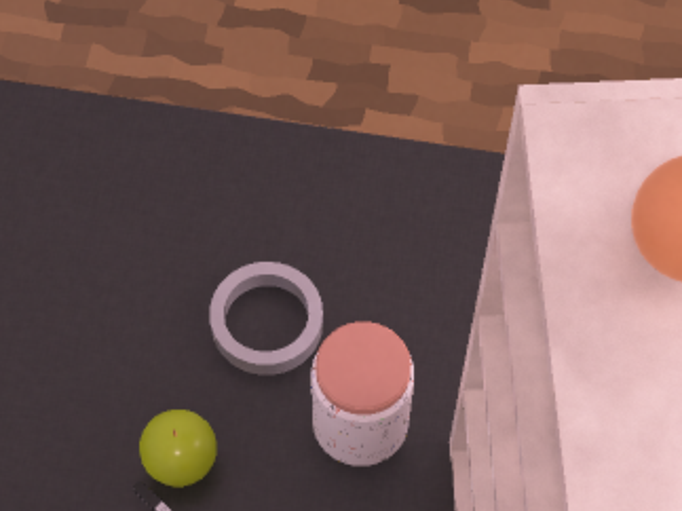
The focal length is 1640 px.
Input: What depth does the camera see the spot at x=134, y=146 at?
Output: 1.56m.
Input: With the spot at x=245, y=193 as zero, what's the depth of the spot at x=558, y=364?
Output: -0.70m.
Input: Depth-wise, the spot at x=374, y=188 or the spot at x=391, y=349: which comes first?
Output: The spot at x=391, y=349.
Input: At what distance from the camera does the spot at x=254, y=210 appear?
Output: 1.53m.
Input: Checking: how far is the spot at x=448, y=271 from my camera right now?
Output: 1.50m.
